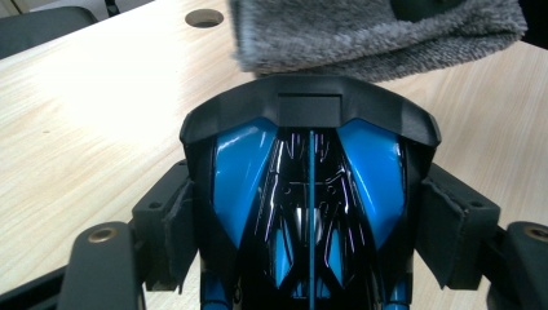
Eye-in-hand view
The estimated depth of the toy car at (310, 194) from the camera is 2.8 inches.
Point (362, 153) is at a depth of 2.8 inches.
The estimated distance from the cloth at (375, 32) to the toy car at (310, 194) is 4.3 inches.
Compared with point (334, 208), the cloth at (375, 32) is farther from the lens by 2.8 inches.
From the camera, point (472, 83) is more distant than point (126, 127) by 2.6 inches.
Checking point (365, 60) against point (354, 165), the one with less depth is point (354, 165).
